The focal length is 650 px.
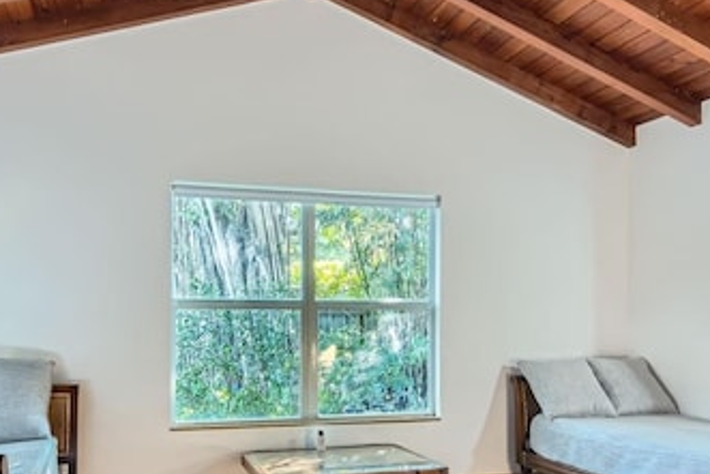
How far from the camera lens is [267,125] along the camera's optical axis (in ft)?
13.5

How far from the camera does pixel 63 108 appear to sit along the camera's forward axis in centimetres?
375

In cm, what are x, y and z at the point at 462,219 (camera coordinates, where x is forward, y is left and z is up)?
(448, -71, 9)

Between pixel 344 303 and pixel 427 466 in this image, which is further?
pixel 344 303

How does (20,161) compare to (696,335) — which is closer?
(20,161)

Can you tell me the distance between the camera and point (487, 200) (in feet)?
15.0

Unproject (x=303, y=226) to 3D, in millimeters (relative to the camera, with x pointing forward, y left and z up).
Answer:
(4180, 334, 54)

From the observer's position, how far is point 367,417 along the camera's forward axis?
13.5 ft

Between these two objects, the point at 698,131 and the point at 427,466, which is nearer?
the point at 427,466

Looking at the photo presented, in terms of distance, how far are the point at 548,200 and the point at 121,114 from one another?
9.44 ft

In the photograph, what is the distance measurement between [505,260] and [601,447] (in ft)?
4.56

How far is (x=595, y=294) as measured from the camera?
477 centimetres

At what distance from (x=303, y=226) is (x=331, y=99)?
823 mm

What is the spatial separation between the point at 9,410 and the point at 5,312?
0.64 metres

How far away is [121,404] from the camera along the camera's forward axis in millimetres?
3621

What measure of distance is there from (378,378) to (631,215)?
2237 mm

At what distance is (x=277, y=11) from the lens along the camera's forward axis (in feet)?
13.9

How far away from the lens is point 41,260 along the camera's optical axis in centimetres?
360

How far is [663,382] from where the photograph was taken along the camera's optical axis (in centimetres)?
452

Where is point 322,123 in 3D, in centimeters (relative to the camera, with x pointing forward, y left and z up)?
(425, 21, 70)

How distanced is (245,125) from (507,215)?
186 centimetres
